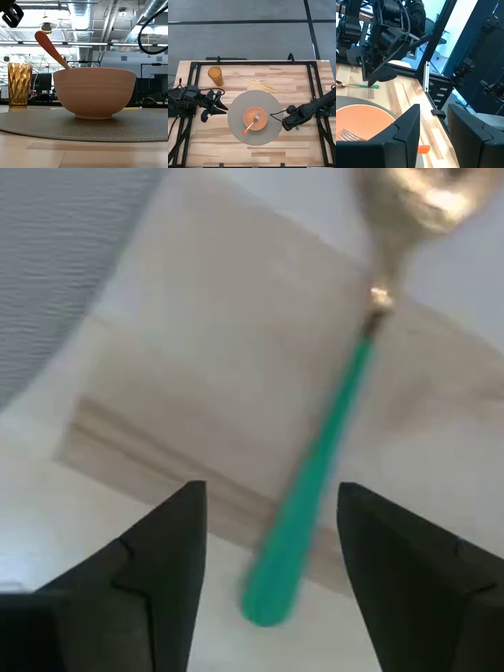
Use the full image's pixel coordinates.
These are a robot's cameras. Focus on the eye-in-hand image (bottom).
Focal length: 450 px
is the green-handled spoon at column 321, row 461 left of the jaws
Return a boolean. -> False
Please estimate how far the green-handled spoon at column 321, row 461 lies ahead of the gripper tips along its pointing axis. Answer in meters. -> 0.017 m
